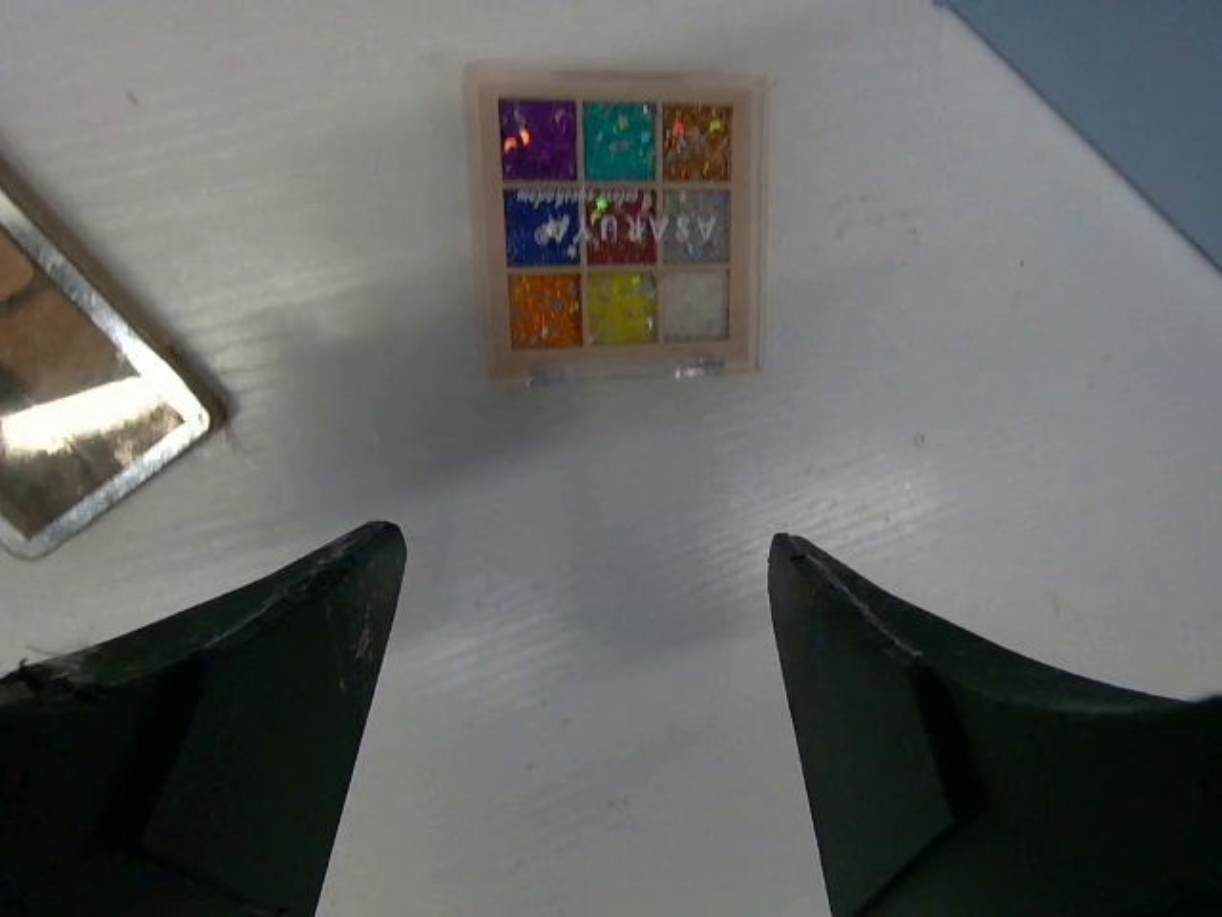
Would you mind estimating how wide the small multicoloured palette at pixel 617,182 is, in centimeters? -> 7.2 centimetres
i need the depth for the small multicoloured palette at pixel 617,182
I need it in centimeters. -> 17.8 centimetres from the camera.
